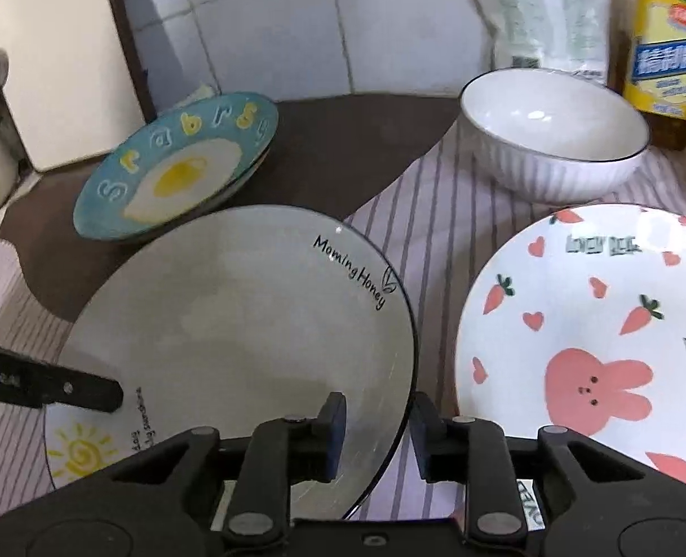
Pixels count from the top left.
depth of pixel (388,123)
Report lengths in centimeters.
About 32.7 centimeters.
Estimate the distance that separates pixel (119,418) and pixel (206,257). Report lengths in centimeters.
About 9.5 centimeters.
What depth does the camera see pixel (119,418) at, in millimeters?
About 169 millimeters.
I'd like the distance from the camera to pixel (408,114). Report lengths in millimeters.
About 333 millimeters.
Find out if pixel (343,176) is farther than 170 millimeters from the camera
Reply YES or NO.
YES.
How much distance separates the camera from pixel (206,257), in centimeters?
About 21.7 centimeters.
